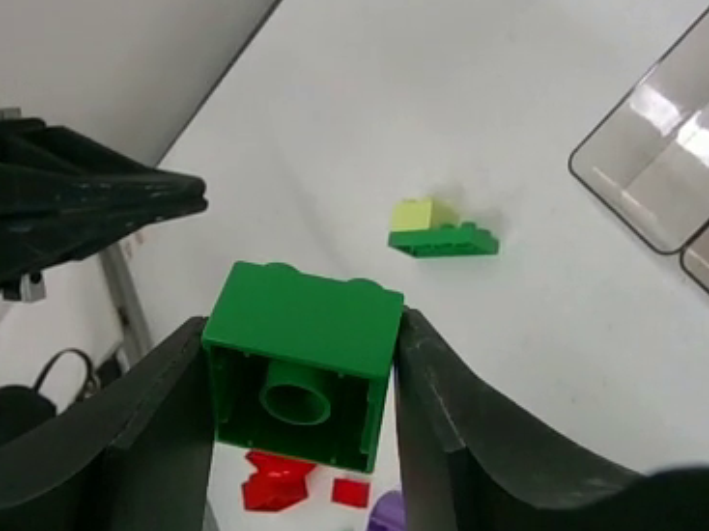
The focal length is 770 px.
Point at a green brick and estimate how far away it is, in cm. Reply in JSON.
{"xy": [466, 238], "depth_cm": 45.6}
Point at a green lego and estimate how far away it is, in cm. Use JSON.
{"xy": [298, 344], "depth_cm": 12.7}
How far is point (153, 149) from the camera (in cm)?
86.1
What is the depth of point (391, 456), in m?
0.482
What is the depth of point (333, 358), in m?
0.125
